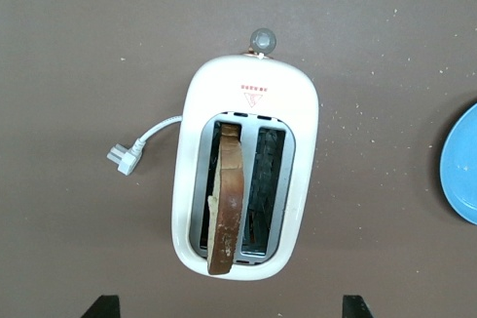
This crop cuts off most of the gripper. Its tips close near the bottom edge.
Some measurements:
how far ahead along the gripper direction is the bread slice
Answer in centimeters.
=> Around 12.5cm
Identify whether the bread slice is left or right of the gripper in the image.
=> Left
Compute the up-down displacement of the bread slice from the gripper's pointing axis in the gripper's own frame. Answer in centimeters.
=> 2.7cm up
